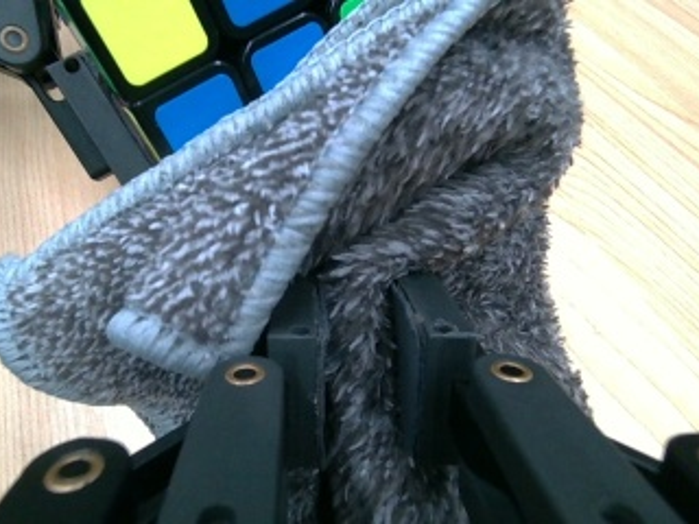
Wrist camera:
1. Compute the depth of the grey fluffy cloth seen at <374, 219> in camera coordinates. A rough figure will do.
It's 89 mm away.
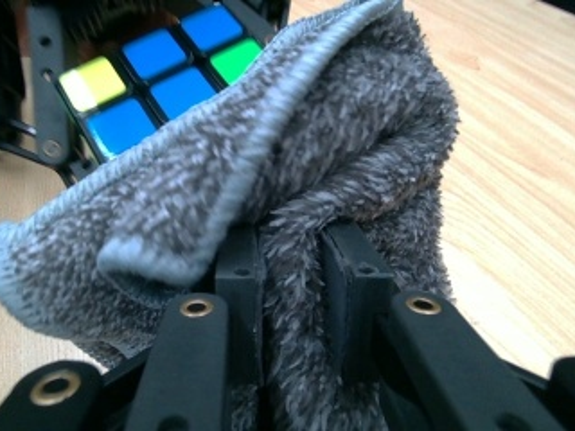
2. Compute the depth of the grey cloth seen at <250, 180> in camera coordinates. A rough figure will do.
It's 83 mm away.
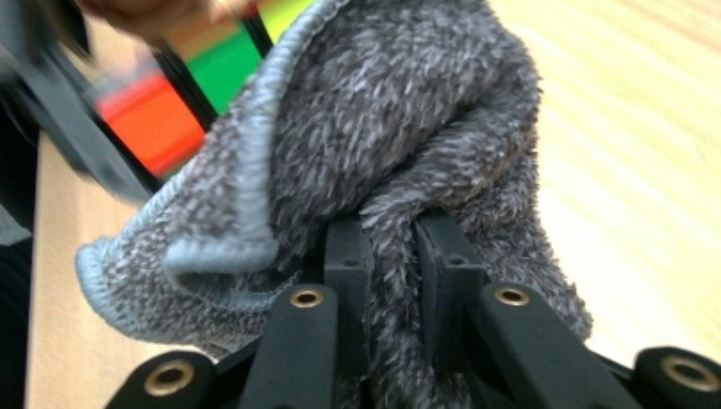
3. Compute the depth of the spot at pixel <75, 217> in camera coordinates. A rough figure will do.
It's 210 mm away.
